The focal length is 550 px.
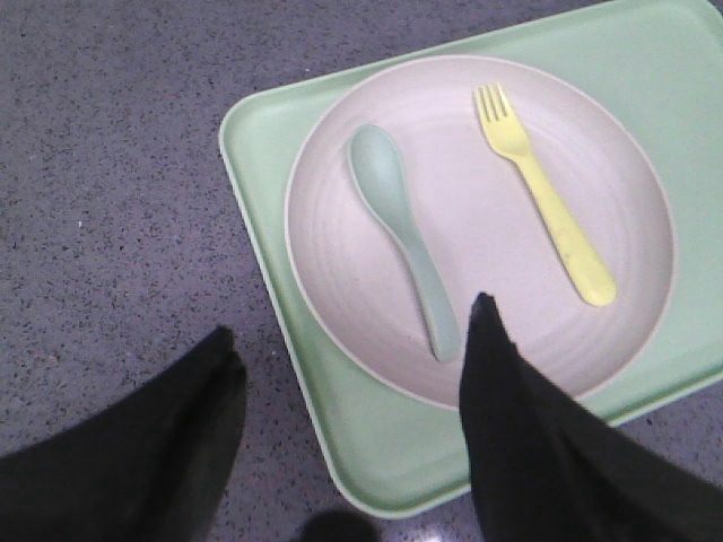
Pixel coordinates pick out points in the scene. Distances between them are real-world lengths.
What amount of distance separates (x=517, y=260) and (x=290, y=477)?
18.3cm

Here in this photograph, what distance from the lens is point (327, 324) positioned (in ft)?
0.928

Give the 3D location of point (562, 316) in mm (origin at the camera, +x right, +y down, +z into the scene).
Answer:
(120, 42, 333)

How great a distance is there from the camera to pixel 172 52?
0.384 meters

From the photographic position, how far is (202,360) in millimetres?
98

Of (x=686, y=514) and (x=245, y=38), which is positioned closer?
(x=686, y=514)

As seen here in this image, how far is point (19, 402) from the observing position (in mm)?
290

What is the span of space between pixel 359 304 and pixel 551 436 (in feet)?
0.764

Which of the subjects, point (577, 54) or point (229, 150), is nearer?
point (229, 150)

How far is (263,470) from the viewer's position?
0.287 meters

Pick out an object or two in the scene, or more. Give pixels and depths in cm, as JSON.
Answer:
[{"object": "pale-green spoon", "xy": [401, 232], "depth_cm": 33.4}, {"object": "pale-yellow fork", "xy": [548, 216], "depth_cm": 34.8}]

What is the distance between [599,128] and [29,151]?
362 mm

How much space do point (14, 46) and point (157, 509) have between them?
1.302ft

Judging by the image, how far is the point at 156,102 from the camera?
0.367m

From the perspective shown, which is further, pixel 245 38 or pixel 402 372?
pixel 245 38

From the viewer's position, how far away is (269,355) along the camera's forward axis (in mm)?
310

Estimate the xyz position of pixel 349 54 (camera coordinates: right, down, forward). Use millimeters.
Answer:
(-9, -139, 404)

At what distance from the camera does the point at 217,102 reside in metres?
0.372
